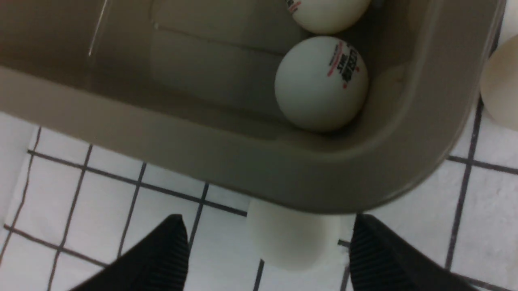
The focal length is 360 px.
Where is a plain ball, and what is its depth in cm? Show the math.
Location: (296, 237)
Edges: (248, 230), (336, 248)
Span in the image = √((336 - 248)² + (248 - 230)²) = 90 px
Actual span ≈ 3.9 cm
Depth = focal length × actual span / span in the image = 360 × 3.9 / 90 = 15.6 cm
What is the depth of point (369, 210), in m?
0.087
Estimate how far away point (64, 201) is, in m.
0.219
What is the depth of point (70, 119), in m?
0.115
